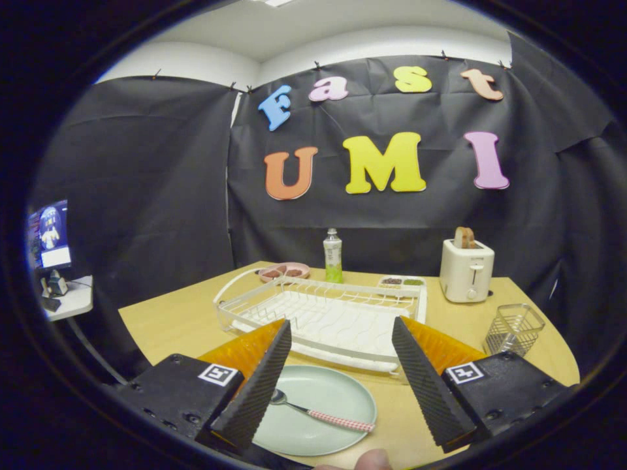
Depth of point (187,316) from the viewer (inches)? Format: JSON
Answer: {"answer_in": 18.0}
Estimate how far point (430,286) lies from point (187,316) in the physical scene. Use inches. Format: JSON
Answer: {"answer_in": 29.9}
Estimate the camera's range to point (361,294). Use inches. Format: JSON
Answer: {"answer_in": 23.4}
